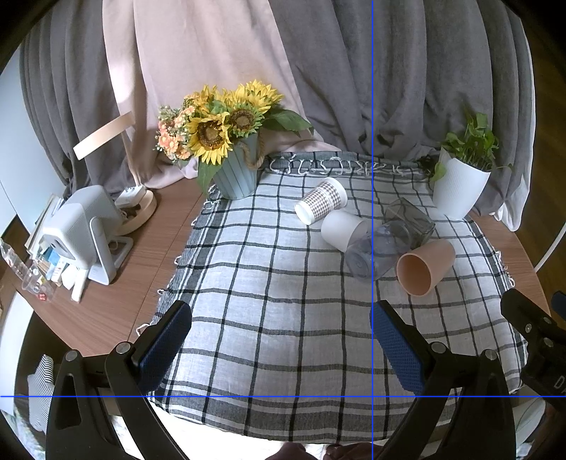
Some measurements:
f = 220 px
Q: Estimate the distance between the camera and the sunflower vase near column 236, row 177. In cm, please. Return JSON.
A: {"result_cm": 47.6}
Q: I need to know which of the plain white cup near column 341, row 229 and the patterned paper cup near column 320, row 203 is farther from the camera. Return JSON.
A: {"result": "patterned paper cup"}
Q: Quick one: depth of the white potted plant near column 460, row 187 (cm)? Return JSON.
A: {"result_cm": 35.7}
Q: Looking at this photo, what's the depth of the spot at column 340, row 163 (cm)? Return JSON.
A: {"result_cm": 55.6}
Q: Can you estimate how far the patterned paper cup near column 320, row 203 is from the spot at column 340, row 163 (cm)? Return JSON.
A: {"result_cm": 21.8}
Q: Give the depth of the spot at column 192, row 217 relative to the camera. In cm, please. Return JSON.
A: {"result_cm": 50.6}
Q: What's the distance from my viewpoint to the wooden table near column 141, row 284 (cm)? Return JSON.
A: {"result_cm": 37.8}
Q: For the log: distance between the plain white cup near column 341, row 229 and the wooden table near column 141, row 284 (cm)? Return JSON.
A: {"result_cm": 40.3}
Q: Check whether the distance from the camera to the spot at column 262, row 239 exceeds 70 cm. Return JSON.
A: {"result": false}
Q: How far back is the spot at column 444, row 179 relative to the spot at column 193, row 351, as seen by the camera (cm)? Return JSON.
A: {"result_cm": 11.1}
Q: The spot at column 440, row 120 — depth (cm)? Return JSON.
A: {"result_cm": 41.2}
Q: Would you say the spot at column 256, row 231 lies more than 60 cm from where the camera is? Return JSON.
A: {"result": false}
